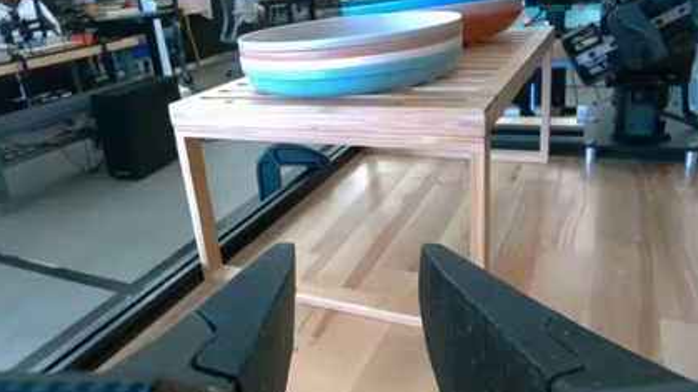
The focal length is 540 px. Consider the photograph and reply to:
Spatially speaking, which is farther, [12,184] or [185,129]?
[12,184]

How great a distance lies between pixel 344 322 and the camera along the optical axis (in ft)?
1.39

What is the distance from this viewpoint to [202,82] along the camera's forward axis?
4.06 m

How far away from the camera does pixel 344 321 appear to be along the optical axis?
426 millimetres

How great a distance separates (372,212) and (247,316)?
0.54 metres

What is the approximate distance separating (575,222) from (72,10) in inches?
163.70

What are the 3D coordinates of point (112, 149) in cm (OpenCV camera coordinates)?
(-152.1, -29.9, 336.3)

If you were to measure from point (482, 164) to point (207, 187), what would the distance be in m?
0.24

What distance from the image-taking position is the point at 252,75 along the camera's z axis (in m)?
0.42

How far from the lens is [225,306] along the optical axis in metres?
0.07

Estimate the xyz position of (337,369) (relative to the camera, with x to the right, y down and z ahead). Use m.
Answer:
(-0.009, 0.119, 0.375)

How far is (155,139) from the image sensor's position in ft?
11.25

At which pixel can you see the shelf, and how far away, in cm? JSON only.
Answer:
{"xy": [353, 112], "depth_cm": 36.9}

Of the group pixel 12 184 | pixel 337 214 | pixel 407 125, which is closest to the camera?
pixel 407 125

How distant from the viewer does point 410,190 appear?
0.66 meters

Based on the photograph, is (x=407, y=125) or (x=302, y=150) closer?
(x=407, y=125)

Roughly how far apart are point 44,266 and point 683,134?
252.1cm

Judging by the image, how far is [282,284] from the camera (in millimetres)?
85
